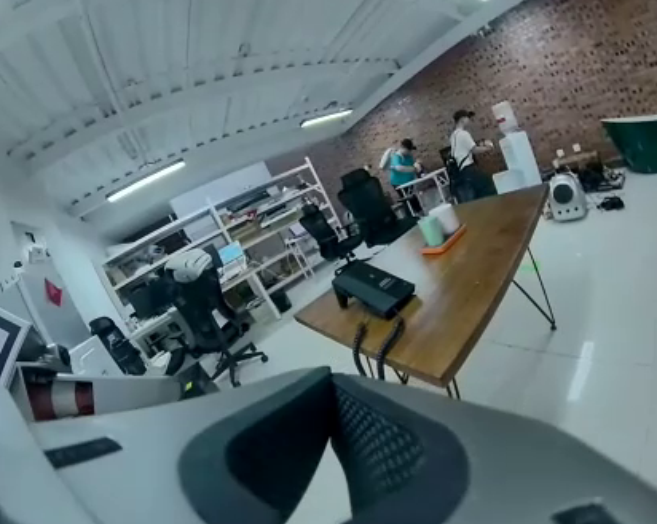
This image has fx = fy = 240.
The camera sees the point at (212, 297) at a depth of 188 centimetres.
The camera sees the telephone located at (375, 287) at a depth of 57 centimetres.
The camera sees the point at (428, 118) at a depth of 344 centimetres.
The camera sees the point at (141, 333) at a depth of 261 centimetres.
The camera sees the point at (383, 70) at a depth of 325 centimetres.
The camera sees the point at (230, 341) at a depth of 185 centimetres.
